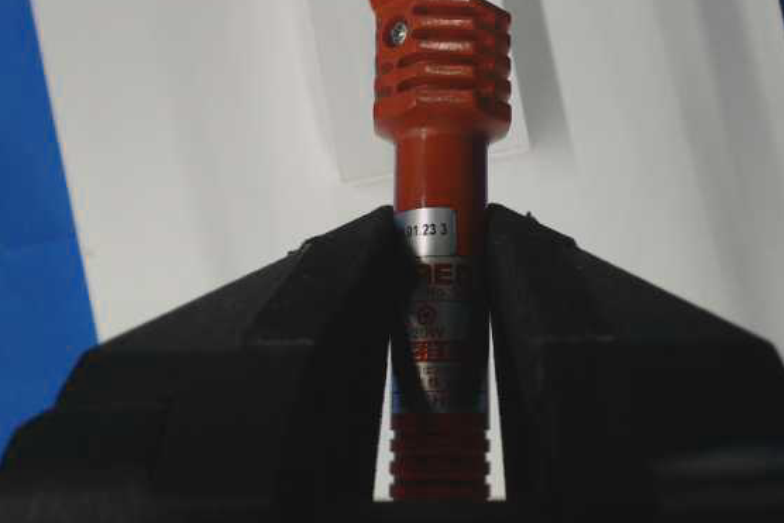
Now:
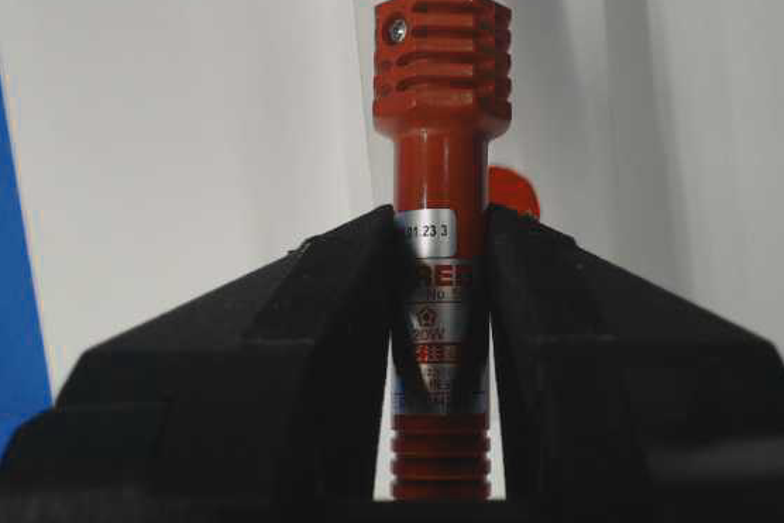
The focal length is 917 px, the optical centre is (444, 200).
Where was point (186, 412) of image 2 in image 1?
on the gripper
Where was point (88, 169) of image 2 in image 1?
[95, 29]
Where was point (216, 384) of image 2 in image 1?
on the gripper
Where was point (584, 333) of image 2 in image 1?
on the gripper
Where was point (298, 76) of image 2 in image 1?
out of view
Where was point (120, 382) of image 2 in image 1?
on the gripper
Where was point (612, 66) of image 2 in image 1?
out of view
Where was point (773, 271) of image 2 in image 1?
[637, 47]
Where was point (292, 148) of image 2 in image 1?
out of view
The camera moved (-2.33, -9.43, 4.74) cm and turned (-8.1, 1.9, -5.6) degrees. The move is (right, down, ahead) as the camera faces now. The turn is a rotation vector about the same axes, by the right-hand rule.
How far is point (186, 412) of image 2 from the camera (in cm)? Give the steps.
Same point in image 1: it moves with the camera, so can't triangulate
Depth ≈ 7.4 cm
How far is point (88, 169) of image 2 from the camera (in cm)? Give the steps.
Same point in image 1: (95, 29)
Lens distortion: small
Corrected for the turn = (95, 29) rotated by (8.1, -1.9, 5.6) degrees = (71, -150)
Disparity in y = -150 - 169 = -319 px
Pixels from centre = -150 - 200 = -350 px
Depth = (focal length * move down - pixels from centre * move ahead) / disparity = (917 * (-9.43) - (-350) * 4.74) / (-319) = (-8647.31 - (-1659)) / (-319) = -6988.31 / (-319) = 21.9 cm
